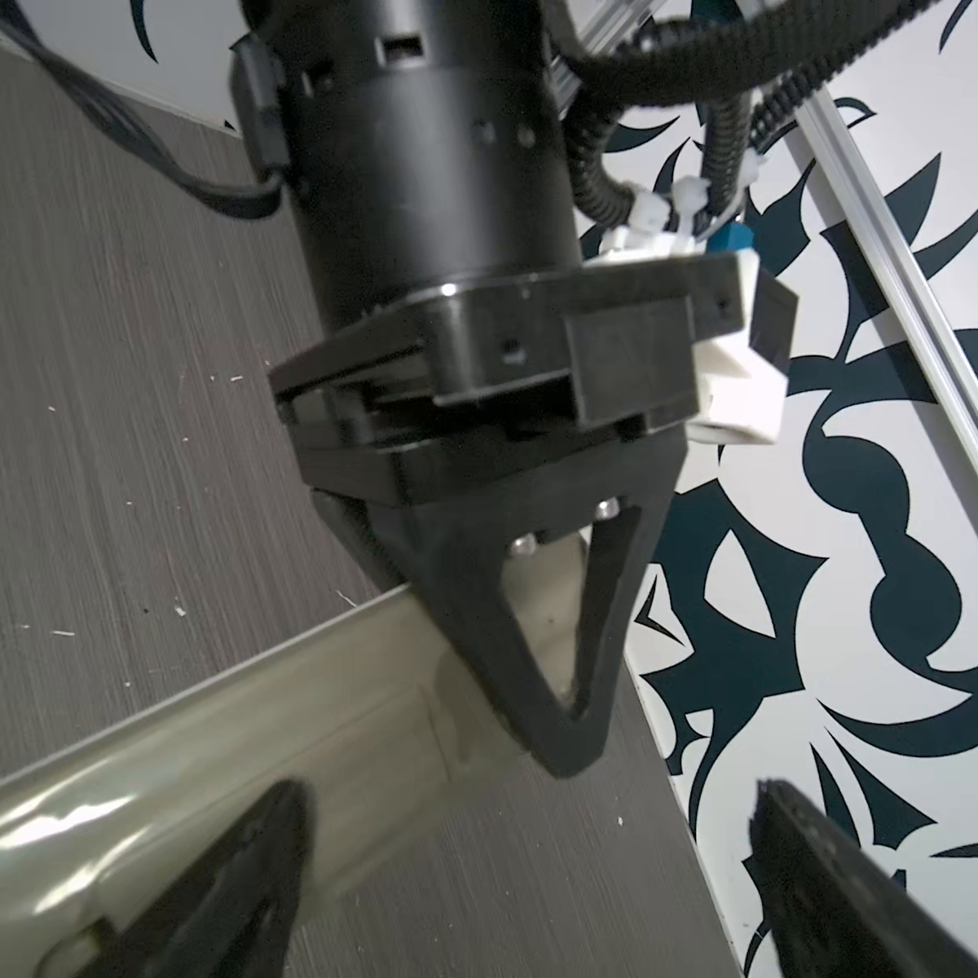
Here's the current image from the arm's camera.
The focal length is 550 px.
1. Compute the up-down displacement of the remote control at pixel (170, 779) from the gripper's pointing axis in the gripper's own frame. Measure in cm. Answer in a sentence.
The up/down move of the end effector in its own frame that lines it up with the remote control at pixel (170, 779) is 0.8 cm up.
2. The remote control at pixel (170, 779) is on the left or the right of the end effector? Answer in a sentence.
Relative to the gripper, the remote control at pixel (170, 779) is on the left.
